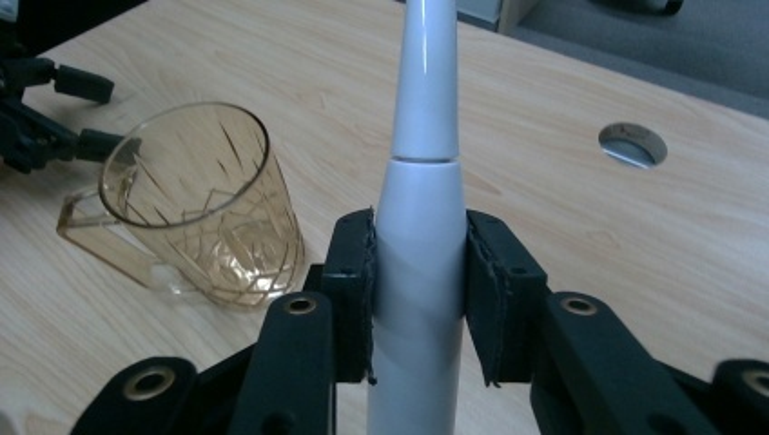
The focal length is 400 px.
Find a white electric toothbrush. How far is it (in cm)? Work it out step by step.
Location: (419, 212)
Endpoints: (376, 216), (465, 219)
Size in the image = sqrt((465 - 376)^2 + (219 - 216)^2) = 89 px
Physical size ≈ 2.0 cm
Distance = focal length * physical size / size in the image = 400 * 2.0 / 89 = 9.0 cm
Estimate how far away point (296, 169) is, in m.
0.309
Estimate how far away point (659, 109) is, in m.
0.330
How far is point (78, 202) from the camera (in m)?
0.200
